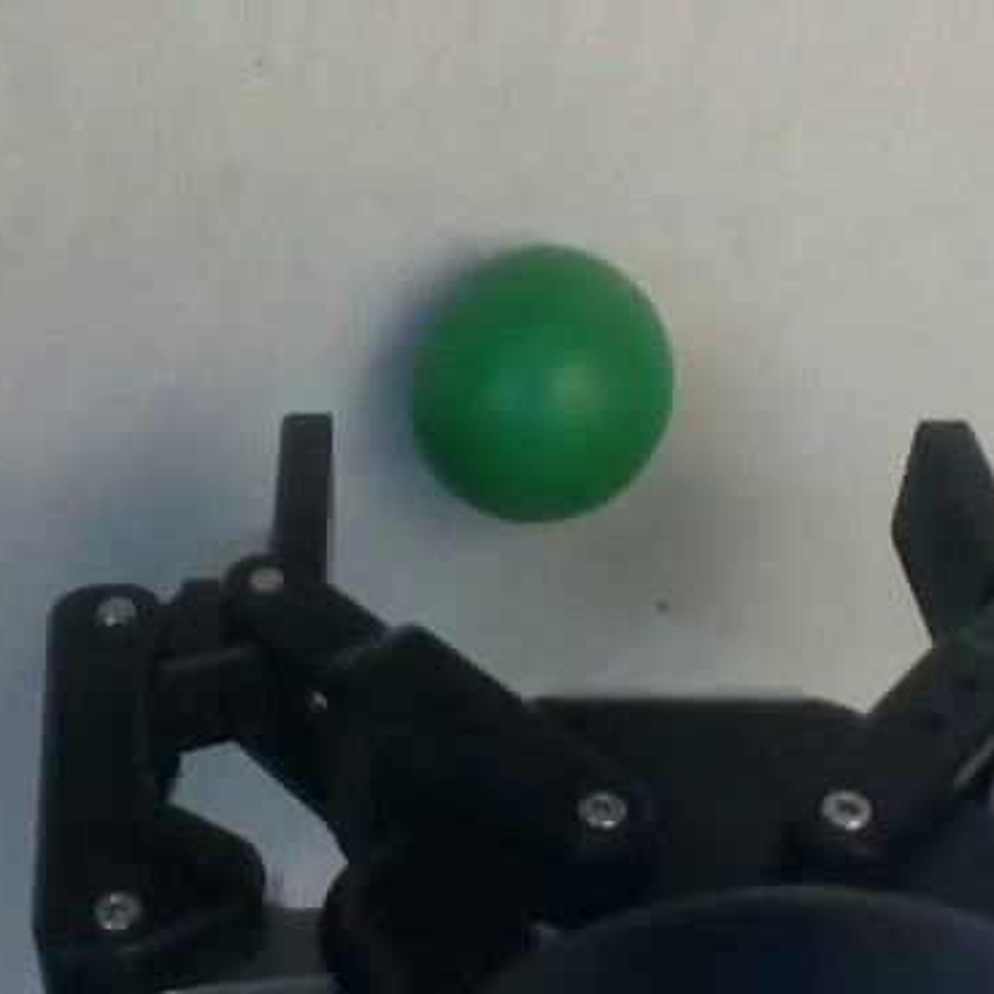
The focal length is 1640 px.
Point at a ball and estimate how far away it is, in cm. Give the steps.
Position in the image: (541, 371)
Edges: (481, 508), (604, 262)
Size in the image = sqrt((604 - 481)^2 + (508 - 262)^2) = 275 px
Actual size ≈ 4.2 cm
Distance = focal length * actual size / size in the image = 1640 * 4.2 / 275 = 25.0 cm
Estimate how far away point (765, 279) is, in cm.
28.1
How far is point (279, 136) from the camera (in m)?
0.260
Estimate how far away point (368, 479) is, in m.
0.296
